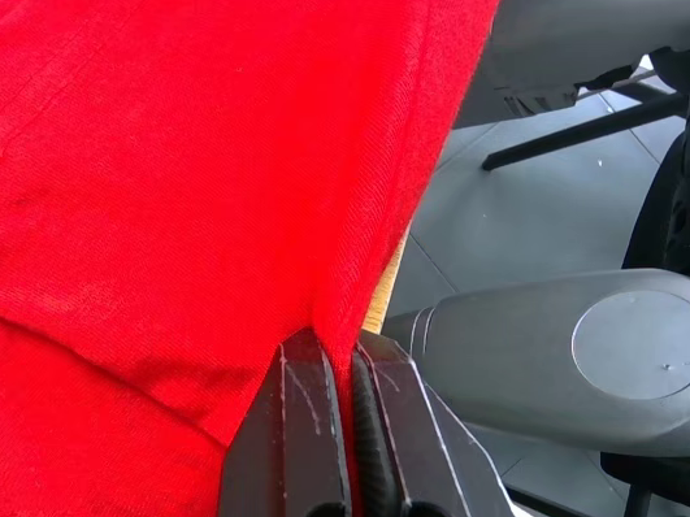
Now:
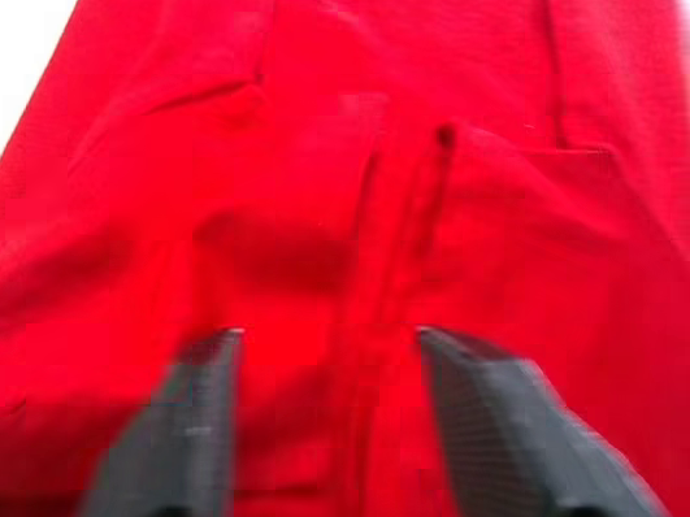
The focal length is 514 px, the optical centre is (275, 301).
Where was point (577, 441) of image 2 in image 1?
moved
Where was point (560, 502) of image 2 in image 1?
on the gripper
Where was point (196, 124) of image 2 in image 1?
out of view
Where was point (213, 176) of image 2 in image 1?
out of view
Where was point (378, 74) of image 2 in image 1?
out of view
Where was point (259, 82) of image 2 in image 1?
out of view
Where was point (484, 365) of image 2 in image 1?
on the gripper
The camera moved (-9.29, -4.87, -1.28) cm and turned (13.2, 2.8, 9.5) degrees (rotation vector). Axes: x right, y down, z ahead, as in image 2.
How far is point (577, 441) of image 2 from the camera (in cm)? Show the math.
In image 1: it moved, so can't triangulate
Estimated depth: about 6.2 cm
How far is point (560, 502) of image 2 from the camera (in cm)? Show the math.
In image 1: it moves with the camera, so can't triangulate
Estimated depth: about 5.7 cm
